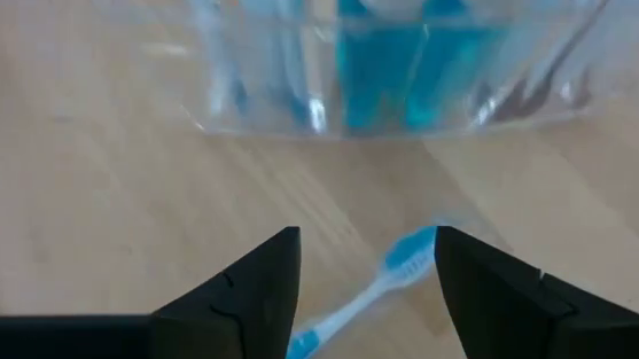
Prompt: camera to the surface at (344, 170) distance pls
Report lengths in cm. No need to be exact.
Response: 17

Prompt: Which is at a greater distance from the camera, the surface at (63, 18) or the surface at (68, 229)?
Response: surface at (63, 18)

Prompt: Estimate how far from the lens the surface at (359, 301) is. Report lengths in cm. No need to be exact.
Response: 15

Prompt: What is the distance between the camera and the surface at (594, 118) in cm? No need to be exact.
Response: 17

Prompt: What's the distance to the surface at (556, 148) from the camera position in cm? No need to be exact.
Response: 16

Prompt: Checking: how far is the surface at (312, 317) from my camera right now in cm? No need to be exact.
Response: 15

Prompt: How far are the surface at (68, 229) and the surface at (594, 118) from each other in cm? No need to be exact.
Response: 25

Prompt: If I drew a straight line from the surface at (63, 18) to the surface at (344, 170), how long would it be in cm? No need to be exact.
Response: 18

